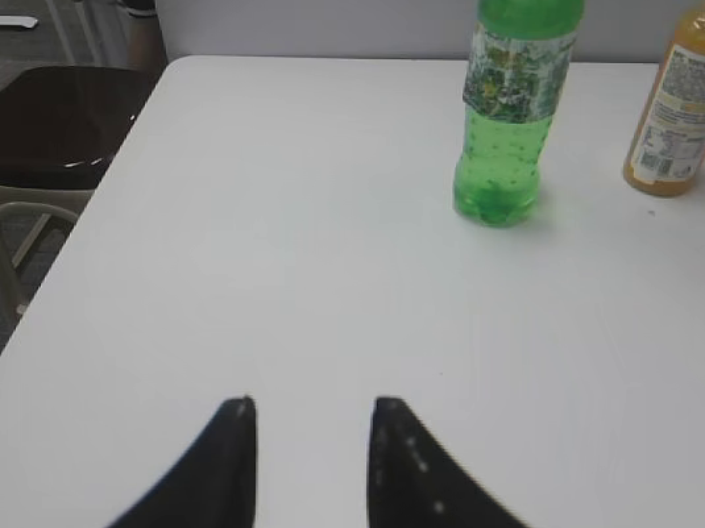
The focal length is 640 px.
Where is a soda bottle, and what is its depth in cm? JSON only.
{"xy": [513, 102], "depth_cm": 40.1}
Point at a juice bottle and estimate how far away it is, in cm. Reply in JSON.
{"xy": [677, 102], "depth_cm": 43.6}
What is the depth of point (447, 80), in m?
0.614
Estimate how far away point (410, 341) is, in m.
0.409
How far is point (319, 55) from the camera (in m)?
0.653
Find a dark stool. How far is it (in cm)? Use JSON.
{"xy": [52, 124], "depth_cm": 88.6}
